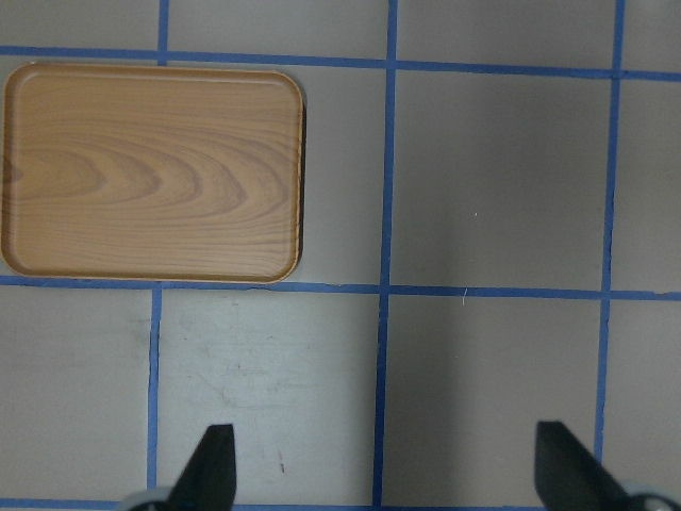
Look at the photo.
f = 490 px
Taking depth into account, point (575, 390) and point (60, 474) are 22.3 in apart.
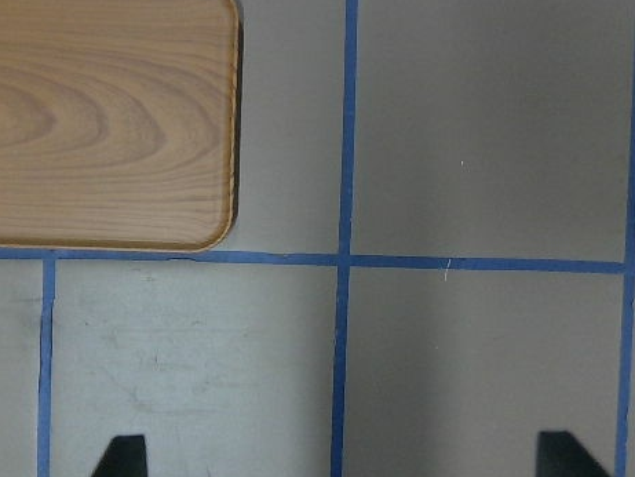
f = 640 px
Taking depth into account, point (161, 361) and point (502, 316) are 11.3 in apart.
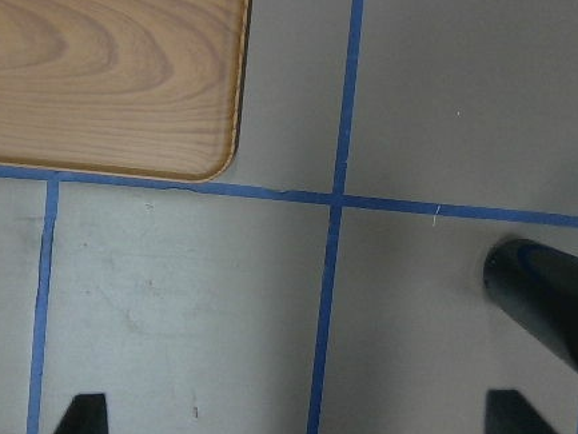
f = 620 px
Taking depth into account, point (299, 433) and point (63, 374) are 8.4 in apart.
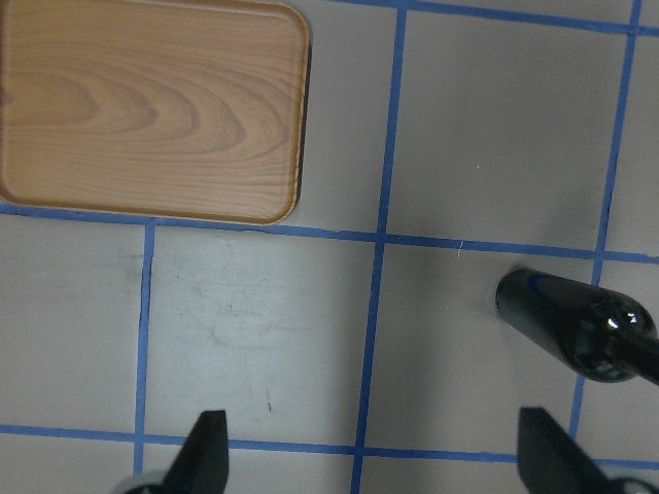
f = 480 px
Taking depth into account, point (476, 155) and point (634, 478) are 16.6 in apart.
